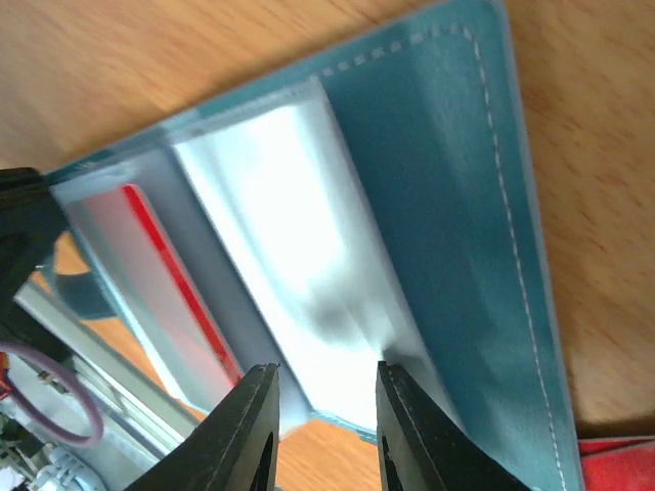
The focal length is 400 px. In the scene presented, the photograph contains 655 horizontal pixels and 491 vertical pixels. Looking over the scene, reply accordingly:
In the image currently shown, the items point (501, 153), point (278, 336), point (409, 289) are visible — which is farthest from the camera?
point (278, 336)

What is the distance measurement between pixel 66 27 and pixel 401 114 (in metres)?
0.085

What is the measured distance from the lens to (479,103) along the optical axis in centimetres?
5.8

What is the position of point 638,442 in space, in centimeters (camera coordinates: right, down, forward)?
(6.1, 3.9, 7.7)

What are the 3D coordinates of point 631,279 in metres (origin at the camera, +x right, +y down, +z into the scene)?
(0.048, 0.006, 0.062)

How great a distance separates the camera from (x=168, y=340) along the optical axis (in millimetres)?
128

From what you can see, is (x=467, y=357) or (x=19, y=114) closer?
(x=467, y=357)

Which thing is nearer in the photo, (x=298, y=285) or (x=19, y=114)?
(x=298, y=285)

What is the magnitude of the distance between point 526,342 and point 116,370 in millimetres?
240

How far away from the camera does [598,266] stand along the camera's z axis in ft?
0.208

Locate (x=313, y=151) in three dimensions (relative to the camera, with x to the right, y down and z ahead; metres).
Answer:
(-0.002, -0.016, 0.072)

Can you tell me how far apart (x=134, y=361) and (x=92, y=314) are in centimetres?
4.7

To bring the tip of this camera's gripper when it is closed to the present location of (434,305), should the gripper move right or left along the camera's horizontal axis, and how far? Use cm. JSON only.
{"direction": "right", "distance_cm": 2.2}

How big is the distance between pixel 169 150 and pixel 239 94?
1.00 inches

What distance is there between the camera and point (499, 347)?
81 millimetres

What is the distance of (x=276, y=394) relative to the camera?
9.1 centimetres

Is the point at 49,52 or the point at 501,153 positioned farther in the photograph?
the point at 49,52

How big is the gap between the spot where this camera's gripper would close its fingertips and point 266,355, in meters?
0.027

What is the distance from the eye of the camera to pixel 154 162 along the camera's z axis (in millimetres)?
93

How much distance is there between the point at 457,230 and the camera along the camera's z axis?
2.79 inches

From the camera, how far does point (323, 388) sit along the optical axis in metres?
0.117

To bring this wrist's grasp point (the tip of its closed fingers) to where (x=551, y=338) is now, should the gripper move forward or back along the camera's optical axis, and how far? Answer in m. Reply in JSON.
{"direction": "back", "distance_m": 0.022}

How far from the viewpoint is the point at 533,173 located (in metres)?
0.060

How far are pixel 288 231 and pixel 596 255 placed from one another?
0.183ft

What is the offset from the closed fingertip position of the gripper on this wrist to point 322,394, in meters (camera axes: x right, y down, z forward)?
(-0.001, 0.011, 0.024)

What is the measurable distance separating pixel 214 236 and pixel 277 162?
35mm

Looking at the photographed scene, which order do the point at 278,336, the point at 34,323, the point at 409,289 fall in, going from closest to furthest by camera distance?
1. the point at 409,289
2. the point at 278,336
3. the point at 34,323
